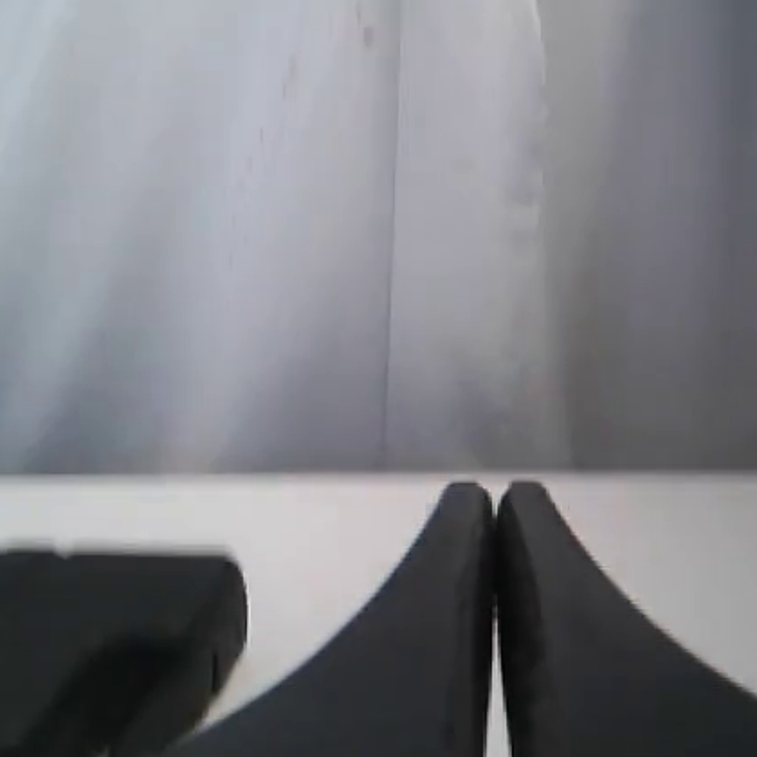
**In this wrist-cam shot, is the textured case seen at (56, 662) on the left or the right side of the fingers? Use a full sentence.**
Aligning the TCP with the textured case seen at (56, 662) requires a shift to the left.

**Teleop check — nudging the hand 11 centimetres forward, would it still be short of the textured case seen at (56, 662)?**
yes

